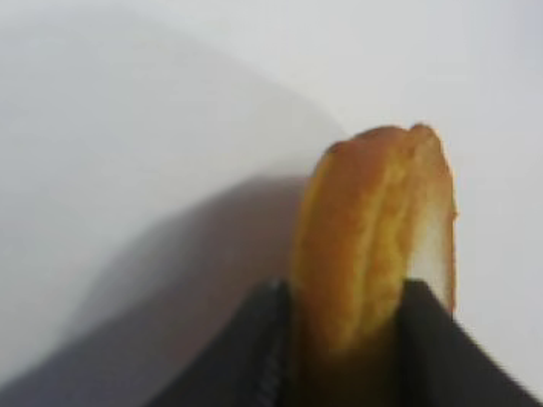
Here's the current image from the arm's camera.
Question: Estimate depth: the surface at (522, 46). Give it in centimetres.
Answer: 21.5 centimetres.

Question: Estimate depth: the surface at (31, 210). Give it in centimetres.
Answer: 13.4 centimetres.

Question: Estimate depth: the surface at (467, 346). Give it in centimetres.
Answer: 9.4 centimetres.

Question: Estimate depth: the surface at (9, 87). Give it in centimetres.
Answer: 13.0 centimetres.

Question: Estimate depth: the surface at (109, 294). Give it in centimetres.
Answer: 14.4 centimetres.

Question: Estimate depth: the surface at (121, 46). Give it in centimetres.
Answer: 14.1 centimetres.

